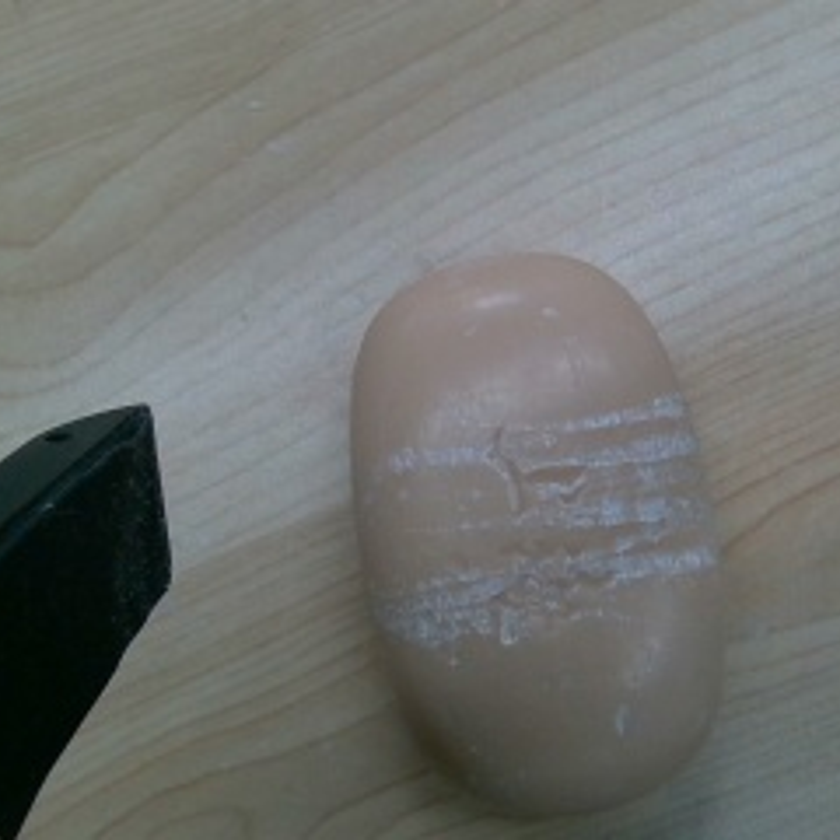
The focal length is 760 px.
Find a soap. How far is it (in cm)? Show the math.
Position in the image: (533, 561)
Endpoints: (368, 560), (707, 507)
Size in pixels = √((707 - 368)² + (560 - 507)²) = 343 px
Physical size ≈ 5.4 cm
Distance from the camera = focal length · physical size / size in pixels = 760 · 5.4 / 343 = 12.0 cm
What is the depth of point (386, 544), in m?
0.120
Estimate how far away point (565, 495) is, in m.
0.117
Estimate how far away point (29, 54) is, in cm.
15.6
